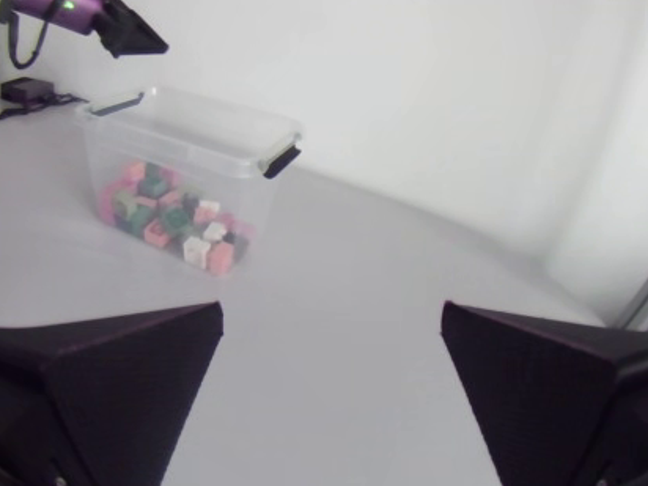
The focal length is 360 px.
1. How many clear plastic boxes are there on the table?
There is one clear plastic box on the table.
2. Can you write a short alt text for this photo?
A clear plastic box of colourful toy bricks sits on a pale table, seen from between two dark gripper fingers.
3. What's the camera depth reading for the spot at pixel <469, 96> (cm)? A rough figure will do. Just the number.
62
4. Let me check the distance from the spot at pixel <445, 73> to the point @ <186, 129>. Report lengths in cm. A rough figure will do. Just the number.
49
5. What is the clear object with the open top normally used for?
It is normally used for storing and carrying things.
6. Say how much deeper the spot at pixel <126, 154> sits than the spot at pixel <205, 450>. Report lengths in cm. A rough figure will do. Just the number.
11
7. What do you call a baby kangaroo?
A joey
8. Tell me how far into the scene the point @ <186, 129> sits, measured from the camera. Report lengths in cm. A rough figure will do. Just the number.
51
